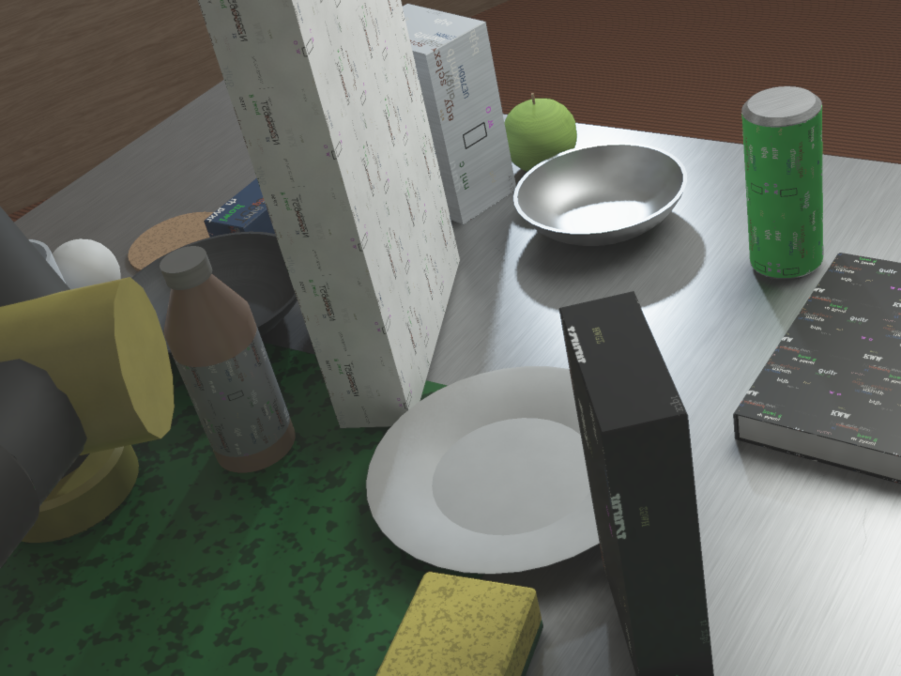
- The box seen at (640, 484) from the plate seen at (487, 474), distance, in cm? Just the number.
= 24.6
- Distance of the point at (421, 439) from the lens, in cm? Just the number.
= 78.9
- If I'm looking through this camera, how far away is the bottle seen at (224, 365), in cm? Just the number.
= 76.0
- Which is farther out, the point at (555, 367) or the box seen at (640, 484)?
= point at (555, 367)
